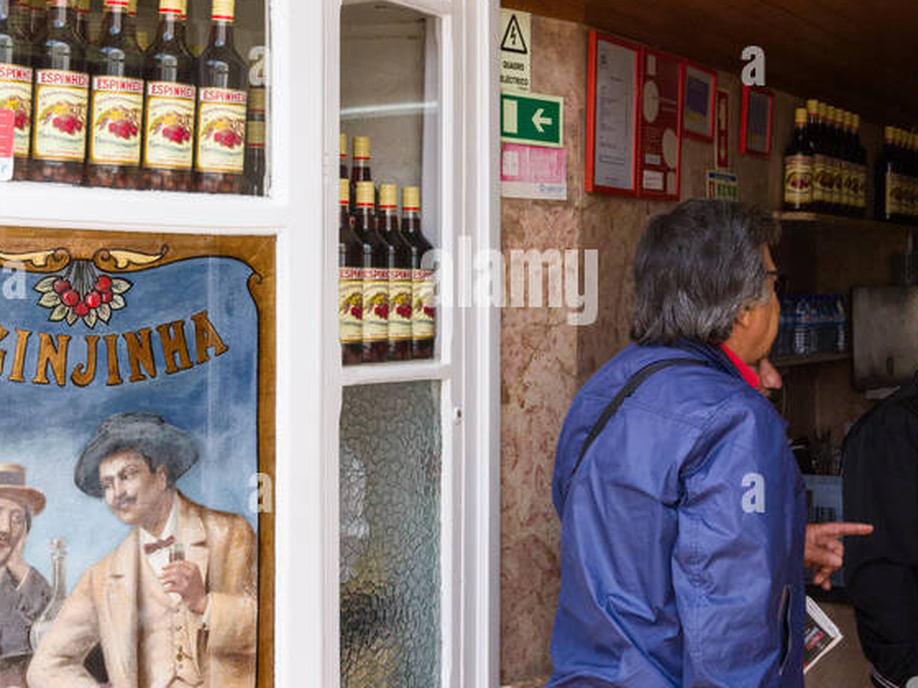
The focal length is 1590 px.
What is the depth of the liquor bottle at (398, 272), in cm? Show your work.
Opposite edges: (392, 183), (402, 361)
Physical span ≈ 32.1 cm
Apparent span = √((402 - 392)² + (361 - 183)²) = 178 px
Distance from the camera = focal length · physical span / apparent span = 1590 · 32.1 / 178 = 286.7 cm
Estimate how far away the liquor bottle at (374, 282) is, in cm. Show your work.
Opposite edges: (368, 180), (379, 362)
Physical span ≈ 32.0 cm
Apparent span = √((379 - 368)² + (362 - 180)²) = 182 px
Distance from the camera = focal length · physical span / apparent span = 1590 · 32.0 / 182 = 279.6 cm
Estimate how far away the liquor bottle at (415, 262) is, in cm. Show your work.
Opposite edges: (412, 185), (426, 359)
Physical span ≈ 32.2 cm
Apparent span = √((426 - 412)² + (359 - 185)²) = 175 px
Distance from the camera = focal length · physical span / apparent span = 1590 · 32.2 / 175 = 292.6 cm
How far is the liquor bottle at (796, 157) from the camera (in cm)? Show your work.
Opposite edges: (799, 104), (798, 211)
Physical span ≈ 32.2 cm
Apparent span = √((799 - 798)² + (211 - 104)²) = 107 px
Distance from the camera = focal length · physical span / apparent span = 1590 · 32.2 / 107 = 478.5 cm
